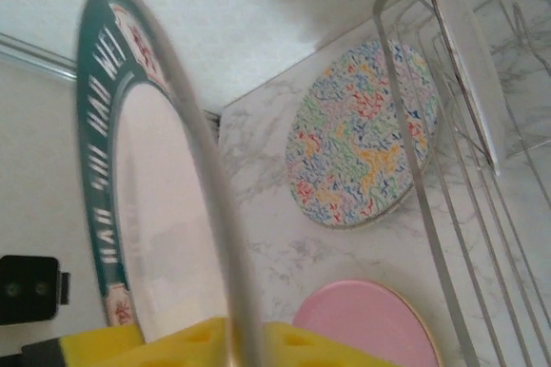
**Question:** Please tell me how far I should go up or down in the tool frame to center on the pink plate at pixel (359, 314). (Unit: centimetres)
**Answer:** down: 23.5

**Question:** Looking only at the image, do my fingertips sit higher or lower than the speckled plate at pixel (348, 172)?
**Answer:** lower

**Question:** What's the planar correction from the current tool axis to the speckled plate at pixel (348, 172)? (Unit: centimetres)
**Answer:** right: 13.1, then down: 10.9

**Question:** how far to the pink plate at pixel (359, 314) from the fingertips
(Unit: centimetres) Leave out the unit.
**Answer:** 37.7

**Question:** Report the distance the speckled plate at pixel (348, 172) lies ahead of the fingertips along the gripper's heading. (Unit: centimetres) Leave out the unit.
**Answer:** 39.7

